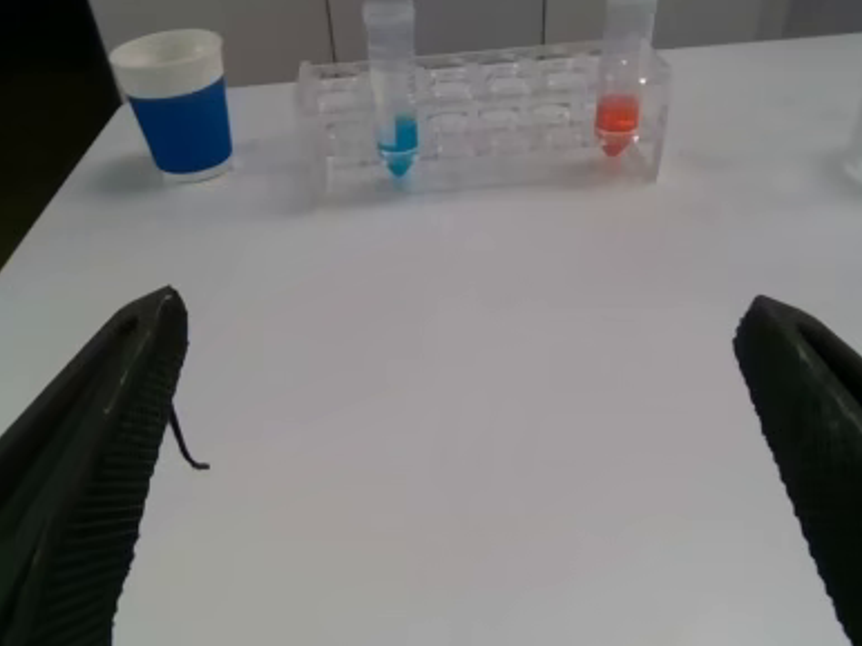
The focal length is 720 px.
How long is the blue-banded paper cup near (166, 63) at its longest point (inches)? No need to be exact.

4in

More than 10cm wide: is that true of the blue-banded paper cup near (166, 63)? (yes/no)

no

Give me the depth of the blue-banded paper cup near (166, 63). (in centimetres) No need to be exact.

47cm

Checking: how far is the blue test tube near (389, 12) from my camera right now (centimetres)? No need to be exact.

44cm

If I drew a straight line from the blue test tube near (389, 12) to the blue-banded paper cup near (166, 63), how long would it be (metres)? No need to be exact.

0.15m

